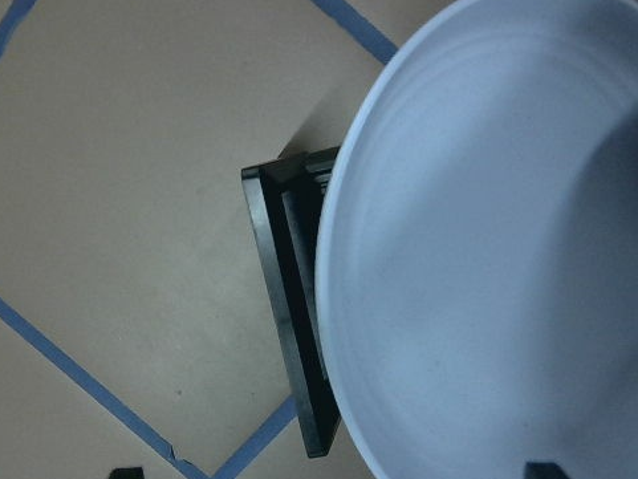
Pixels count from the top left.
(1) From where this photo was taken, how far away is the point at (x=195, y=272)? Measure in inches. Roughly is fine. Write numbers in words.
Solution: twelve inches
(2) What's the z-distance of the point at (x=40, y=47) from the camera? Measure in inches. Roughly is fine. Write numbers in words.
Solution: twelve inches
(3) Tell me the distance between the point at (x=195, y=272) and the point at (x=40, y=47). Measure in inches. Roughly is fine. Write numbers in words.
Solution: five inches
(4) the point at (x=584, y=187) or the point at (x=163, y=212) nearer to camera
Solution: the point at (x=584, y=187)
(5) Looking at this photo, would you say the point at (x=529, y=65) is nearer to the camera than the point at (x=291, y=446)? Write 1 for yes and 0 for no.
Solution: 1
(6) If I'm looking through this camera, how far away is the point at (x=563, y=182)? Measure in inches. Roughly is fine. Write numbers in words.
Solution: ten inches
